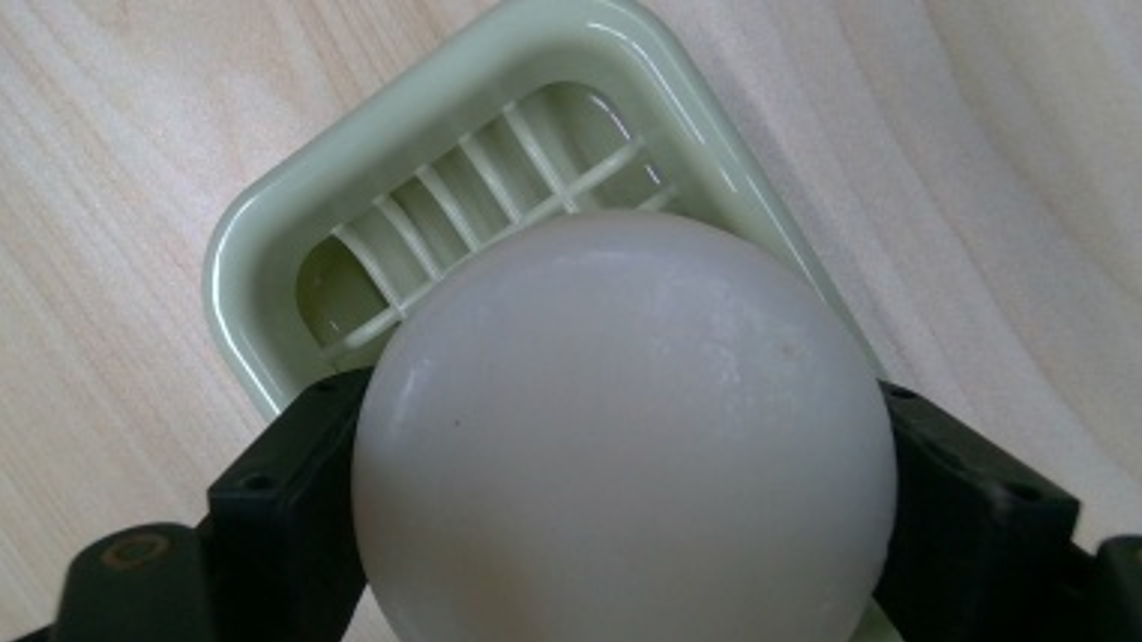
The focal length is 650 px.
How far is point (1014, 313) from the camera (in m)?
0.124
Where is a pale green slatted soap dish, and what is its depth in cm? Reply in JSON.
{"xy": [556, 118], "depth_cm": 11.5}
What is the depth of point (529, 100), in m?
0.111
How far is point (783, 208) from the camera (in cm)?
9.7
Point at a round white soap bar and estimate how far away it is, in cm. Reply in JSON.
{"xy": [624, 487], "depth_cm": 7.2}
